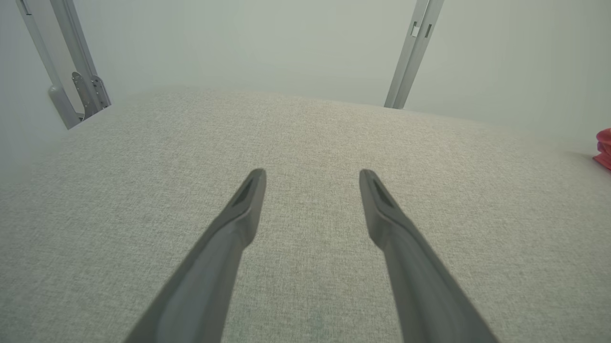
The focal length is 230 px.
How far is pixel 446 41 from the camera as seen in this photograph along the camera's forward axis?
26.43 inches

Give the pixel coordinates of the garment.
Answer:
[604,148]

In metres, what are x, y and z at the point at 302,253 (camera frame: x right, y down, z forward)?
(-0.003, 0.073, 0.187)

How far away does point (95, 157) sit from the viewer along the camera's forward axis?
0.827 feet

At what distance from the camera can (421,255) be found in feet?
0.21

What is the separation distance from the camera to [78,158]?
25.0cm

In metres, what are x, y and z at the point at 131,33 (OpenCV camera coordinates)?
(-0.527, -0.393, 0.675)

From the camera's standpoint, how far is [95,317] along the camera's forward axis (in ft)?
0.46

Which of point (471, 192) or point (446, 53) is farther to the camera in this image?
point (446, 53)

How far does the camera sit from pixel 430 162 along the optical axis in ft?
0.97

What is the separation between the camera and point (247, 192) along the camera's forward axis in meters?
0.09

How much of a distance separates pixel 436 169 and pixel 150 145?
0.35 meters

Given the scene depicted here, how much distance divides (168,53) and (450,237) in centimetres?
85.5

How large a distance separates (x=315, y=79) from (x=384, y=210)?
0.72 metres

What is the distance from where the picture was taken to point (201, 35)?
67.6 cm

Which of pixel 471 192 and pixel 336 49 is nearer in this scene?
pixel 471 192

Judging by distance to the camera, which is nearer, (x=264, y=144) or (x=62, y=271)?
(x=62, y=271)

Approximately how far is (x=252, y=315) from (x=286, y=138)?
8.12 inches
